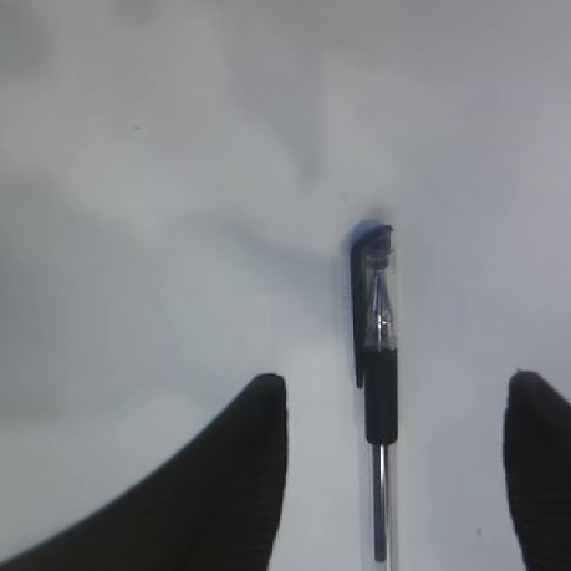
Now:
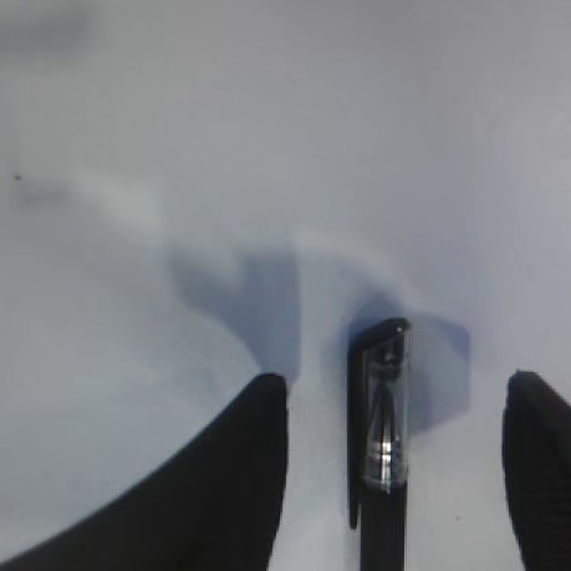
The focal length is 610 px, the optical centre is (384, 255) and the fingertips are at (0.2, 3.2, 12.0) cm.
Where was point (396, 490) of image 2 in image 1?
[388, 351]
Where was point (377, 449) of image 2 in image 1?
[375, 320]
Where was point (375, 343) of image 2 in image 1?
[369, 241]
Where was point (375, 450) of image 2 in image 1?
[373, 322]
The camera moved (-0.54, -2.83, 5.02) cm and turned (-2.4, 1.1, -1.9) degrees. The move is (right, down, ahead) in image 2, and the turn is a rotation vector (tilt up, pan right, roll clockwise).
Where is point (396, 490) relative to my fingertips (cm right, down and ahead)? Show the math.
In image 1: (388, 351)
Lens distortion: small
Without the rotation = (388, 351) rotated by (2.4, -1.1, 1.9) degrees = (374, 325)
Disparity in y = 325 − 490 = -165 px
Pixels from centre = 325 − 255 = 70 px
Depth = (focal length × move down − pixels from centre × move ahead) / disparity = (610 × (-2.83) − 70 × 5.02) / (-165) = (-1726.3 − 351.4) / (-165) = -2077.7 / (-165) = 12.6 cm
Right of the camera = (x − centre x) × depth / focal length = (396 − 384) × 12.6 / 610 = 0.2 cm
Down from the camera = (y − centre y) × depth / focal length = (490 − 255) × 12.6 / 610 = 4.9 cm
From the fingertips = (right, down, depth) − fingertips = (0.2, 4.9, 12.6) − (0.2, 3.2, 12.0) = (0.0, 1.7, 0.6) cm
Between the fingers? maybe
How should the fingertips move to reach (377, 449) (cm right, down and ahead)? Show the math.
In image 1: (375, 320)
Lens distortion: small
Without the rotation = (375, 320) rotated by (2.4, -1.1, 1.9) degrees = (362, 294)
Disparity in y = 294 − 449 = -155 px
Pixels from centre = 294 − 255 = 39 px
Depth = (focal length × move down − pixels from centre × move ahead) / disparity = (610 × (-2.83) − 39 × 5.02) / (-155) = (-1726.3 − 195.78) / (-155) = -1922.08 / (-155) = 12.4 cm
Right of the camera = (x − centre x) × depth / focal length = (377 − 384) × 12.4 / 610 = -0.1 cm
Down from the camera = (y − centre y) × depth / focal length = (449 − 255) × 12.4 / 610 = 3.9 cm
From the fingertips = (right, down, depth) − fingertips = (-0.1, 3.9, 12.4) − (0.2, 3.2, 12.0) = (-0.3, 0.7, 0.4) cm
Between the fingers? yes
